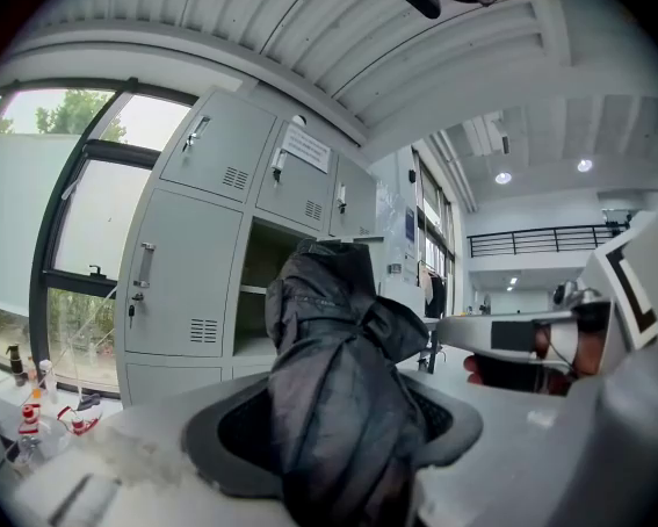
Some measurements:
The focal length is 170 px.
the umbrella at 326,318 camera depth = 0.094 metres
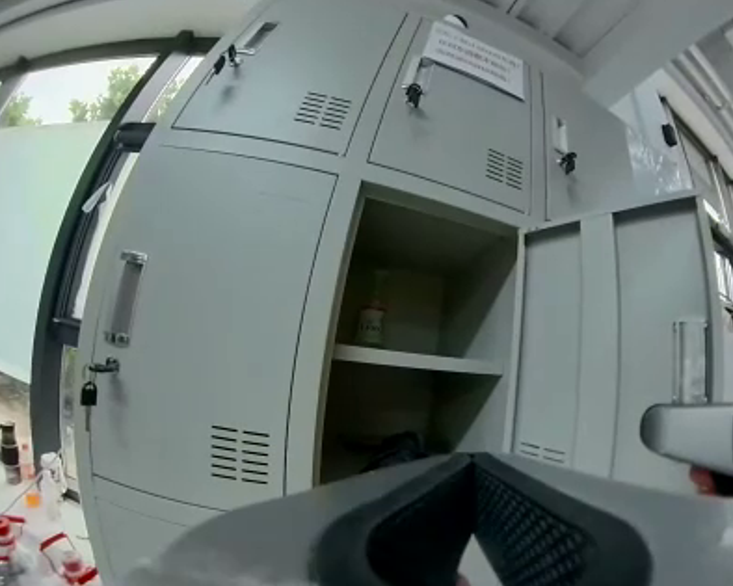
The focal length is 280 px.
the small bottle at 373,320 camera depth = 0.654 metres
